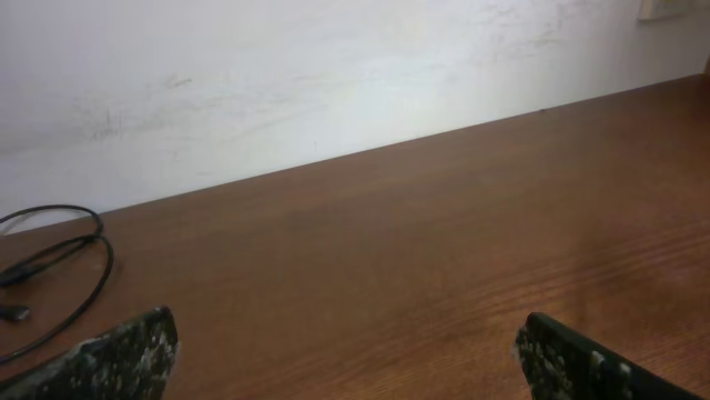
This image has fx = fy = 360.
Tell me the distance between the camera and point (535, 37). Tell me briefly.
26.1 inches, roughly.

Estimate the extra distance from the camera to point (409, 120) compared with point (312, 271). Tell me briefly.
by 10.7 inches

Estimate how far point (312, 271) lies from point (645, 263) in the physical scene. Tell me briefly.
Approximately 12.8 inches.

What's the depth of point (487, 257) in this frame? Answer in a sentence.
It's 14.7 inches away.

